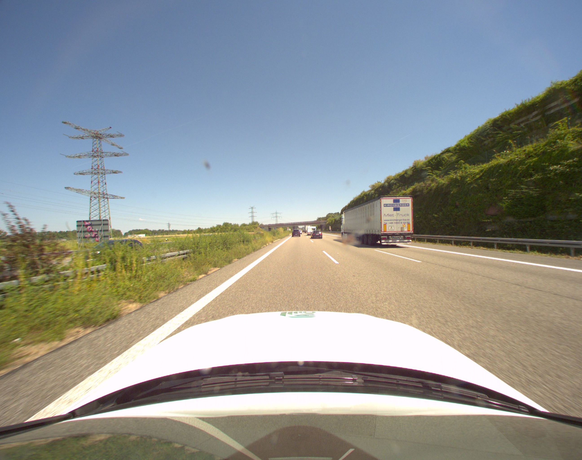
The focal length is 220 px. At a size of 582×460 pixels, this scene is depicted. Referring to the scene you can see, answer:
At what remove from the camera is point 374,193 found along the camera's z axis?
64.4 m

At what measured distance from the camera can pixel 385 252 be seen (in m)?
13.9

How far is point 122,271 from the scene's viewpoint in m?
5.47

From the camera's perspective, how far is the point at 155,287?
5.33 meters

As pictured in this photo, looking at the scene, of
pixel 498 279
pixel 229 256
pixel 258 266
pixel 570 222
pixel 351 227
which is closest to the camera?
pixel 498 279

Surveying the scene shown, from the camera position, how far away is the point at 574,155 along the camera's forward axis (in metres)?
13.0

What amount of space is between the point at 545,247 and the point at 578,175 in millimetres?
4494

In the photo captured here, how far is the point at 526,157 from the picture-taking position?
52.5ft

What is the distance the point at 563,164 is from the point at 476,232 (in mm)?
6943

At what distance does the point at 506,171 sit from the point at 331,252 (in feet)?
52.0

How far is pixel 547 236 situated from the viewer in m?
13.2

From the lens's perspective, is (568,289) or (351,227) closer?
(568,289)

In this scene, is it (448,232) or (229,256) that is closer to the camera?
(229,256)

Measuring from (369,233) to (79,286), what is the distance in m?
19.1

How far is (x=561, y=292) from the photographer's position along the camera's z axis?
4.84 metres

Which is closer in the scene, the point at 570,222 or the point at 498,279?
the point at 498,279

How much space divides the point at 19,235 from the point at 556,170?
24.0 m

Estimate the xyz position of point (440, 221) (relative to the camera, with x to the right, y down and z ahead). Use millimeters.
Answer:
(15906, -762, 23771)

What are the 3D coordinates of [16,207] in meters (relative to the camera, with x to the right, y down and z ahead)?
(-5.11, -0.39, 3.99)

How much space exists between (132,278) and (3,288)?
1.92m

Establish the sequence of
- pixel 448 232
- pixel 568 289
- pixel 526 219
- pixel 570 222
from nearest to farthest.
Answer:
pixel 568 289 → pixel 570 222 → pixel 526 219 → pixel 448 232

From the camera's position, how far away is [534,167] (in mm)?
15436

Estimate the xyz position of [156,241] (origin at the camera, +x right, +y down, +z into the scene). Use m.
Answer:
(-4.74, 0.43, 7.44)
